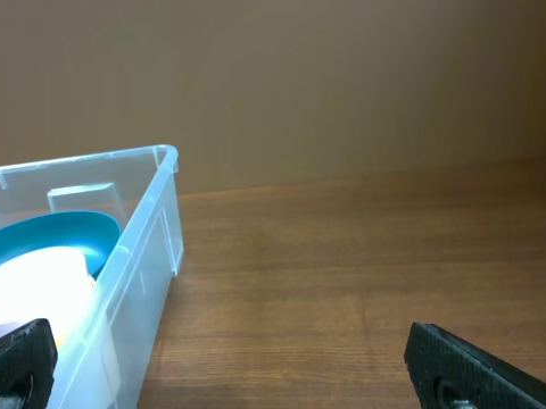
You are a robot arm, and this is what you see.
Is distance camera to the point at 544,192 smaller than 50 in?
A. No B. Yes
B

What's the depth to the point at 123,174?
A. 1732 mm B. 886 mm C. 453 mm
C

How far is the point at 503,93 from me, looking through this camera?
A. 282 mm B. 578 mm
B

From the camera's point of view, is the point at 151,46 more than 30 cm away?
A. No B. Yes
B

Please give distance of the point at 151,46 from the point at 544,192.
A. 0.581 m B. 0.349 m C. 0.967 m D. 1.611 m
A

